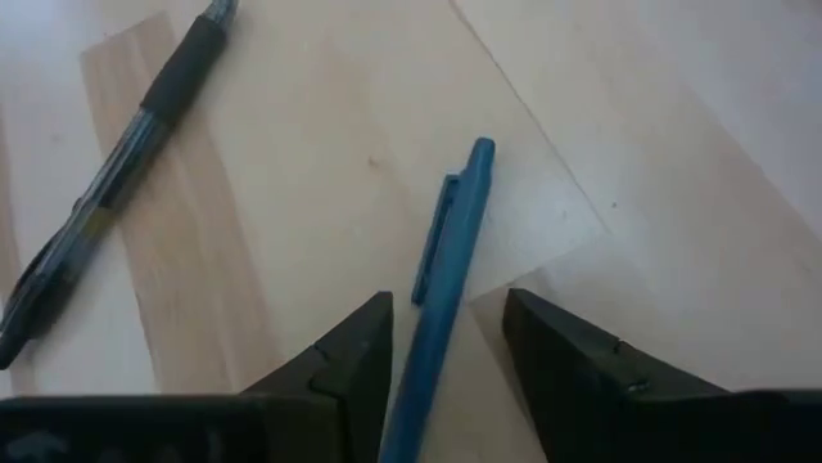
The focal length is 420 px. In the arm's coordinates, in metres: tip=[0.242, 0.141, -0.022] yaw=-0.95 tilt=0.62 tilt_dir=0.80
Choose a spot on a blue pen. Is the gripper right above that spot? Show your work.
Blue pen: at (442, 283)
Where the gripper would land: (453, 305)
Offset right in the picture ≈ -0.003 m
Offset up in the picture ≈ 0.005 m
Picture right, in the arm's axes = (cos(yaw), sin(yaw)) = (cos(-0.95), sin(-0.95)) = (0.582, -0.813)
Picture up, in the arm's axes = (-sin(yaw), cos(yaw)) = (0.813, 0.582)
Move = offset right × picture right + offset up × picture up = -0.003 × (0.582, -0.813) + 0.005 × (0.813, 0.582) = (0.002, 0.005) m
Target = tip + move = (0.242, 0.141) + (0.002, 0.005) = (0.244, 0.146) m
Length of the move = √(0.002² + 0.005²) = 0.005 m
Lined up (within 0.02 m)? 0.005 < 0.02, so yes
